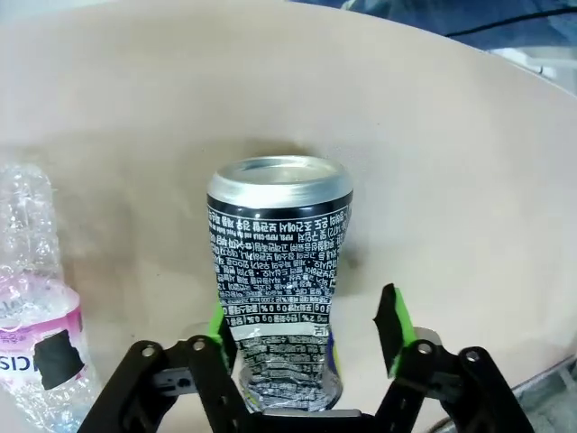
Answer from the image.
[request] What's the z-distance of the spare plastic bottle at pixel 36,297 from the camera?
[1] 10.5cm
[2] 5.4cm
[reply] [1]
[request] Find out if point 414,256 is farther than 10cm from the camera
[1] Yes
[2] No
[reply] [1]
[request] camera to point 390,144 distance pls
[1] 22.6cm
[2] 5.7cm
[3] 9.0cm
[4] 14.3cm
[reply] [4]
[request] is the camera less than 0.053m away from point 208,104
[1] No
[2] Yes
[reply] [1]
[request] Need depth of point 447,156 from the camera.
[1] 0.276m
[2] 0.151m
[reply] [2]
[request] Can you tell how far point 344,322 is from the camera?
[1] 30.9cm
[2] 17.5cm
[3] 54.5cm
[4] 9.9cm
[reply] [2]
